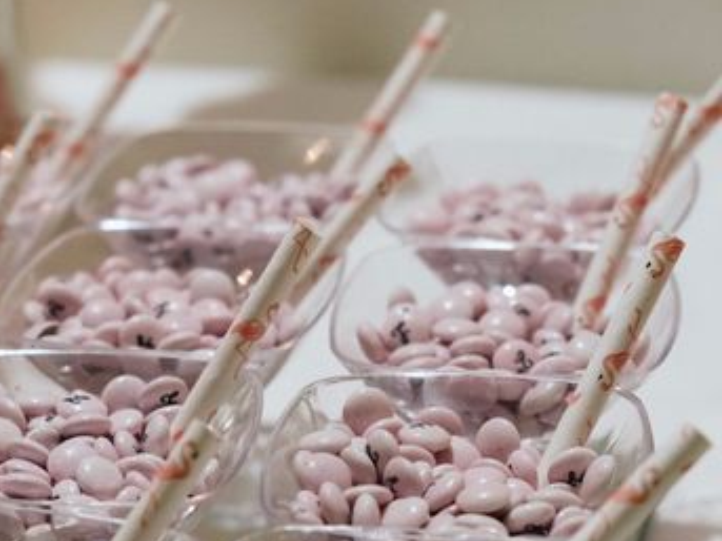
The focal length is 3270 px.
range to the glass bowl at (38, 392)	84 centimetres
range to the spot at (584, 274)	91 centimetres
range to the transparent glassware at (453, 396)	83 centimetres
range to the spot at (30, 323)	90 centimetres
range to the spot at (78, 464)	80 centimetres
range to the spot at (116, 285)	93 centimetres
